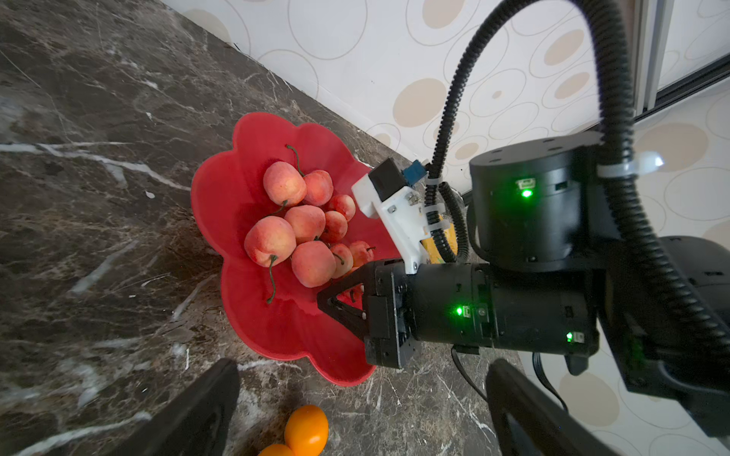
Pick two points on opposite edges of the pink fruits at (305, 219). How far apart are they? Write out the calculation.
True size ≈ 3.3 cm
Opposite edges: (299, 206), (315, 237)
Apparent size = sqrt((315 - 299)^2 + (237 - 206)^2) = 35 px
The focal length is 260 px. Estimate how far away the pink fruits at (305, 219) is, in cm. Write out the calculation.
Distance from the camera = focal length * true size / apparent size = 260 * 3.3 / 35 = 24.5 cm
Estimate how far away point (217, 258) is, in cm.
21.7
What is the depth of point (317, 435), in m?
0.193
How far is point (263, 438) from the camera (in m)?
0.193
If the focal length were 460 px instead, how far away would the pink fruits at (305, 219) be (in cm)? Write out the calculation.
Distance from the camera = focal length * true size / apparent size = 460 * 3.3 / 35 = 43.4 cm
